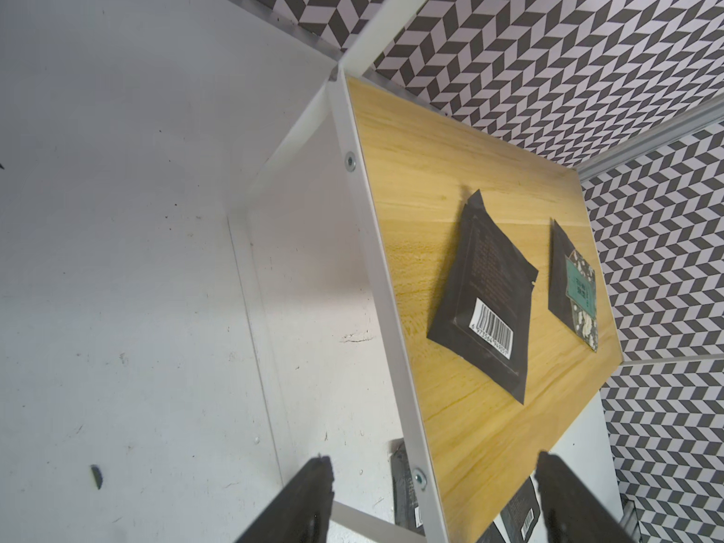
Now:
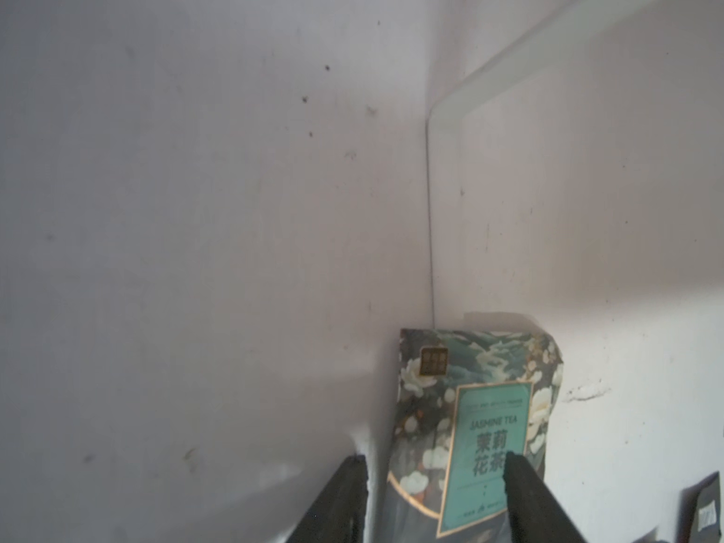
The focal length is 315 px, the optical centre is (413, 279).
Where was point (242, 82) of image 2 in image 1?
[133, 209]
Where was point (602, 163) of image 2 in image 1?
[336, 219]
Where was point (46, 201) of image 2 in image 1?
[55, 257]
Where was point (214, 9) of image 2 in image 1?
[120, 186]
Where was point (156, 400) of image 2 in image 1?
[100, 329]
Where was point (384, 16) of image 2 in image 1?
[196, 177]
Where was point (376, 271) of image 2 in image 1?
[204, 275]
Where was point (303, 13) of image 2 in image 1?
[158, 182]
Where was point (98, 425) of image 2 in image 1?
[75, 339]
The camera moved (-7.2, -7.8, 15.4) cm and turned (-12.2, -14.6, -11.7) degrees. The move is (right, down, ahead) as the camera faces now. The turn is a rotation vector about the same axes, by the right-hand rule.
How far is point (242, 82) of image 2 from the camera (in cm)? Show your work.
In image 1: (133, 209)
Lens distortion: small, but non-square pixels can throw off triangulation
Depth by eye ≈ 7.9 cm
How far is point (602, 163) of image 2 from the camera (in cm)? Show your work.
In image 1: (336, 219)
Lens distortion: small
Corrected for the turn = (336, 219) rotated by (12.2, 14.6, 11.7) degrees = (436, 141)
Disparity in x = 436 − 602 = -166 px
Pixels from centre = 436 − 413 = 23 px
Depth = (focal length × move right − pixels from centre × move ahead) ÷ disparity = (315 × (-7.2) − 23 × 15.4) ÷ (-166) = (-2268 − 354.2) ÷ (-166) = -2622.2 ÷ (-166) = 15.8 cm
